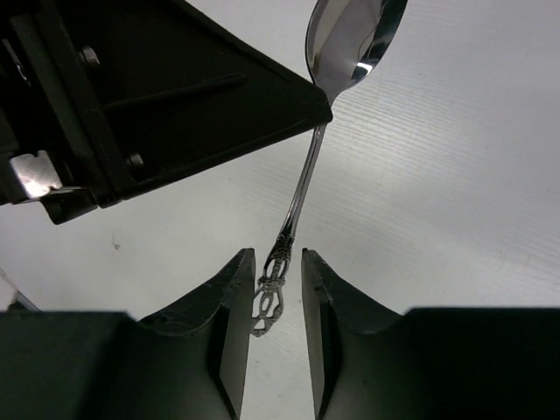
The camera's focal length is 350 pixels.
Input: Quick one: depth of the shiny silver spoon?
A. 0.254 m
B. 0.546 m
C. 1.174 m
D. 0.118 m
Output: D
Input: Which way must you shift to be aligned with the shiny silver spoon: left or right?
A. left
B. right
Output: B
